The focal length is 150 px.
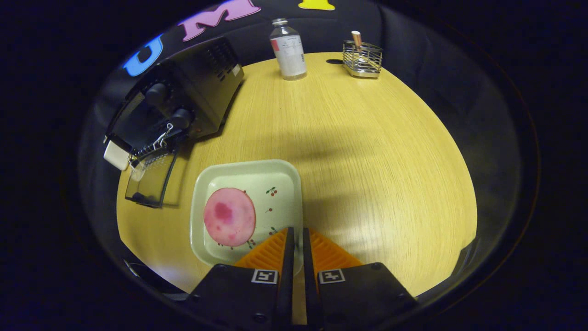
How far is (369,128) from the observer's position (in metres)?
0.187

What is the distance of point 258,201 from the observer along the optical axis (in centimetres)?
17.0

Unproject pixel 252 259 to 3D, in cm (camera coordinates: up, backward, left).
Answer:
(-7.1, -8.5, 3.2)

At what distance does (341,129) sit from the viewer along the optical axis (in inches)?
7.63

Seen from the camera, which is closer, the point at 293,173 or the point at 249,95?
the point at 293,173

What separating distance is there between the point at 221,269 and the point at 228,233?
106 millimetres

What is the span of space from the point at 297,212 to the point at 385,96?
0.272m

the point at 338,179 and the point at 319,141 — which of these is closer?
the point at 338,179

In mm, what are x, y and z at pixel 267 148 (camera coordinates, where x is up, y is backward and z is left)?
(36, -201, 42)

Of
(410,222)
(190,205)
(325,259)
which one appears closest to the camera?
(325,259)

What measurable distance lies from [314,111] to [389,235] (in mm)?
222

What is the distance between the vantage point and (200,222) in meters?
0.165

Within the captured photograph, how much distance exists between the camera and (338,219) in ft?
0.475

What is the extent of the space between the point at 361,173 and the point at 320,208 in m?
0.065

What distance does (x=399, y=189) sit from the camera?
0.471 ft

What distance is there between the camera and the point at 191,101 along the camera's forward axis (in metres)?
0.149

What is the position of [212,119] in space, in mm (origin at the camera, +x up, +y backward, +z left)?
(94, -197, 137)

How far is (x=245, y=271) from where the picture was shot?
6.2cm

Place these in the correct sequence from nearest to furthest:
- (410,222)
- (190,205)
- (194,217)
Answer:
1. (410,222)
2. (194,217)
3. (190,205)

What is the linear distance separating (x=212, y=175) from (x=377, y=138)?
0.236 metres

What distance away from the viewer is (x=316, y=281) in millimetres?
61

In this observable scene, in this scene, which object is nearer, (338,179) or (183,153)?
(338,179)

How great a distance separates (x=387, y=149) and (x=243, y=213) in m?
0.200
